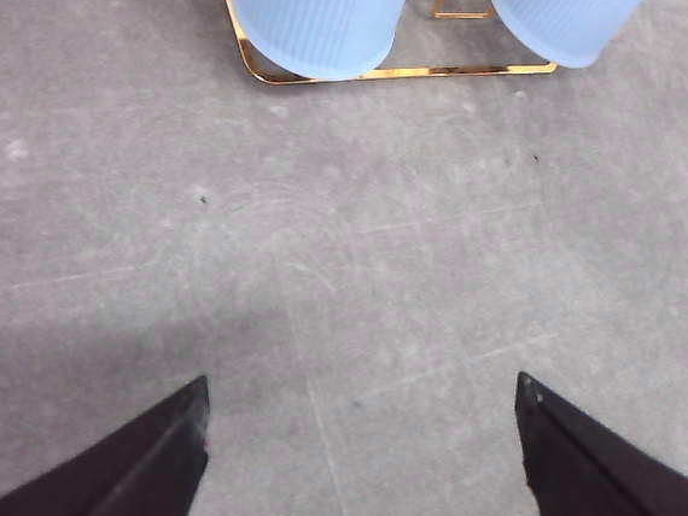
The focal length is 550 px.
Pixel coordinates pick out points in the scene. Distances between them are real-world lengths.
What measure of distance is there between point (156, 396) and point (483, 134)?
0.807 feet

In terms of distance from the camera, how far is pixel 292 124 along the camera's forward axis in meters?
0.303

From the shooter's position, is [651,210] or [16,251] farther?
[651,210]

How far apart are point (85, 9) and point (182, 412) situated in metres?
0.256

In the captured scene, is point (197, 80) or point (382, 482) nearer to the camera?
point (382, 482)

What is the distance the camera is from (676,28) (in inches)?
18.77

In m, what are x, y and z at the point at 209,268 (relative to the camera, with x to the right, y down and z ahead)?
(-0.063, 0.005, 0.259)

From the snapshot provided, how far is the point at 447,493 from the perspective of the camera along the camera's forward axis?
25.9 centimetres

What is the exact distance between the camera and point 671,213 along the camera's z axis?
386 millimetres

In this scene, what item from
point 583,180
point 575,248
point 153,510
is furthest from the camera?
point 583,180

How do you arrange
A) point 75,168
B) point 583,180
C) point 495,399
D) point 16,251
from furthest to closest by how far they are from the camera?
point 583,180 > point 495,399 > point 75,168 > point 16,251

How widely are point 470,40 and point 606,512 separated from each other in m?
0.349

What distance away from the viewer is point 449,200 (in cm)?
32.2

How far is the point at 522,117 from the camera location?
36.7 cm

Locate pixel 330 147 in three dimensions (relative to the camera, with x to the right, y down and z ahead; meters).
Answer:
(-0.008, -0.062, 0.306)

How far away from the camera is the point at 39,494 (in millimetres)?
81

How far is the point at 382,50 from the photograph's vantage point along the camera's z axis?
277mm

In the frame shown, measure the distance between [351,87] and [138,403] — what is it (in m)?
0.208

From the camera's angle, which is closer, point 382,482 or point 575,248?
point 382,482

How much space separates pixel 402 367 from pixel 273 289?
2.96 inches

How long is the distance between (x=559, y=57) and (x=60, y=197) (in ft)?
0.947

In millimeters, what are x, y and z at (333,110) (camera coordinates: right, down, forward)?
(-6, -85, 316)

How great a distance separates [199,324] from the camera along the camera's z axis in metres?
0.248
